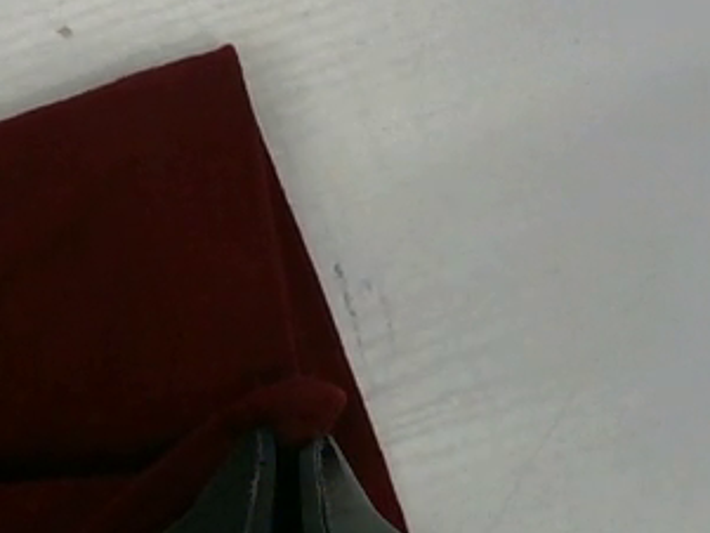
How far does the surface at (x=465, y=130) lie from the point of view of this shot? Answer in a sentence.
The camera sees the surface at (x=465, y=130) at a depth of 18.2 centimetres.
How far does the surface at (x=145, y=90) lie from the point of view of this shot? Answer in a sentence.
The camera sees the surface at (x=145, y=90) at a depth of 16.3 centimetres.
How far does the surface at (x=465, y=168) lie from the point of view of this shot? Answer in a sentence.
The camera sees the surface at (x=465, y=168) at a depth of 18.3 centimetres.
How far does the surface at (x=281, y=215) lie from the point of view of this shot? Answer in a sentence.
The camera sees the surface at (x=281, y=215) at a depth of 17.2 centimetres.
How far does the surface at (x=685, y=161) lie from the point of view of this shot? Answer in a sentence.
The camera sees the surface at (x=685, y=161) at a depth of 19.6 centimetres.
